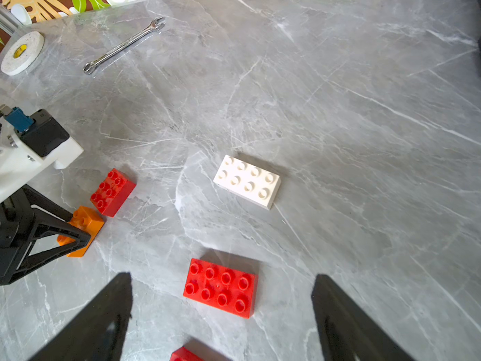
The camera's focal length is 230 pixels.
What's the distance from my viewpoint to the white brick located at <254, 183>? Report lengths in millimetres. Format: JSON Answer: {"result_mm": 234}
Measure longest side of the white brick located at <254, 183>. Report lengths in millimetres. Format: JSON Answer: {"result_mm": 66}
